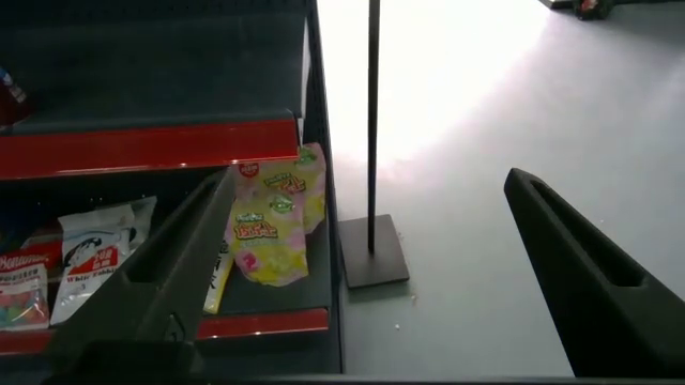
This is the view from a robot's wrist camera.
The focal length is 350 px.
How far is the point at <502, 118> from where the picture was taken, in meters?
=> Somewhere near 1.842 m.
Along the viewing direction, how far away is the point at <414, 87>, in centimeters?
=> Roughly 202.5 cm.
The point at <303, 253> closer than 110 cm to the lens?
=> yes
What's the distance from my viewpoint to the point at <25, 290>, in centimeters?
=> 65.3 cm from the camera.
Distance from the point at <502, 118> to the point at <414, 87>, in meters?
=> Looks like 0.509 m.
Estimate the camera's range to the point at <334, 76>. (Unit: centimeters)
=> I'd say 210.8 cm.
